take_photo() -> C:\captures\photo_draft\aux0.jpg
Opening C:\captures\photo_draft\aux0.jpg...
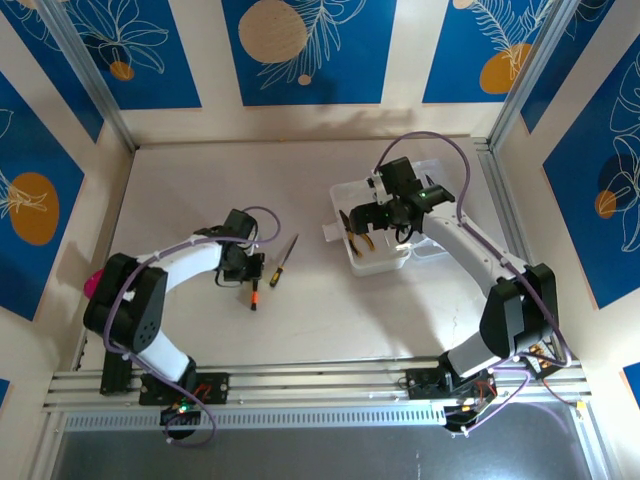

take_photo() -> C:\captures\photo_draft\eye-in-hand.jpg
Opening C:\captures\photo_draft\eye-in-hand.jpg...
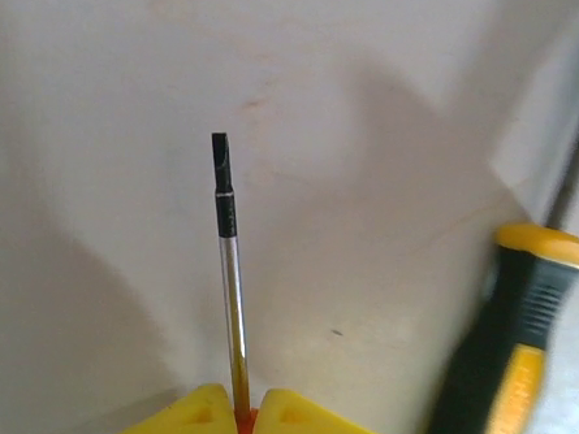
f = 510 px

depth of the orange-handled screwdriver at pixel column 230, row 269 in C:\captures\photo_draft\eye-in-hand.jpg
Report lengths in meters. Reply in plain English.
I'd estimate 0.091 meters.
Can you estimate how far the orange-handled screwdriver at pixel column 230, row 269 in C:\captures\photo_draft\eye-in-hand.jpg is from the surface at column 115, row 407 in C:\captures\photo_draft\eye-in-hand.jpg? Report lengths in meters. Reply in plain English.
Approximately 0.034 meters.
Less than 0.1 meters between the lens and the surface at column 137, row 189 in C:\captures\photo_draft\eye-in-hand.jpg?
Yes.
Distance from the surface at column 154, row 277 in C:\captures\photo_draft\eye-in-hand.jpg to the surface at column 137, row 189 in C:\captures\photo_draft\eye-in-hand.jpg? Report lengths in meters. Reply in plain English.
Around 0.016 meters, point to point.
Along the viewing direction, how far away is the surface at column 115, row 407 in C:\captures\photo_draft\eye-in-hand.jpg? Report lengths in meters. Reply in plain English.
It's about 0.092 meters away.
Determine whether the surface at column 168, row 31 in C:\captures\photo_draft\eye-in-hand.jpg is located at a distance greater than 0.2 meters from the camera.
No.
